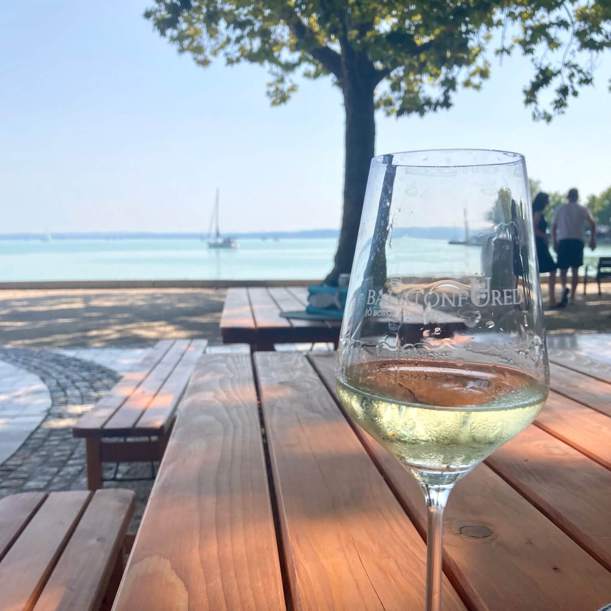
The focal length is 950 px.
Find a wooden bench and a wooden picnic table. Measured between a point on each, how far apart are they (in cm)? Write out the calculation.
Wooden bench: at (139, 409), depth ≈ 355.3 cm
Wooden picnic table: at (268, 321), depth ≈ 412.7 cm
Difference across the image ≈ 56.0 cm
Depth difference = 412.7 - 355.3 = 57.4 cm
Total distance = √(difference across the image² + depth difference²) = √(56.0² + 57.4²) = 80.2 cm
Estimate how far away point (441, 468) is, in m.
1.776
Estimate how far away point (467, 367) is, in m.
1.805
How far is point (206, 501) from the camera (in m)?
2.132
